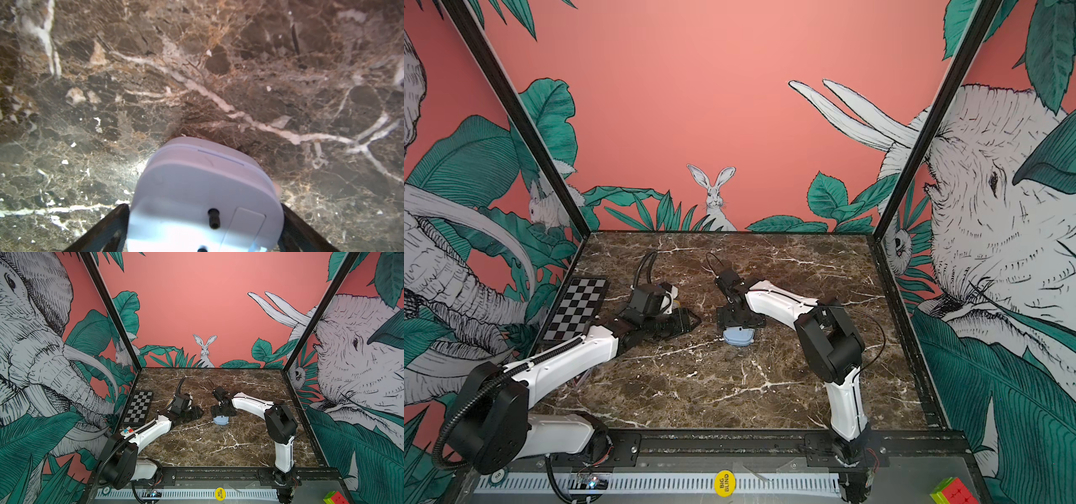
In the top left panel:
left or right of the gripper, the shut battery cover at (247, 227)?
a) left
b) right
b) right
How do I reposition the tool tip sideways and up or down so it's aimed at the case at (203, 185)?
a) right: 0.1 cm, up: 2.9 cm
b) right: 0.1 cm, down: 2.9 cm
a) right: 0.1 cm, up: 2.9 cm
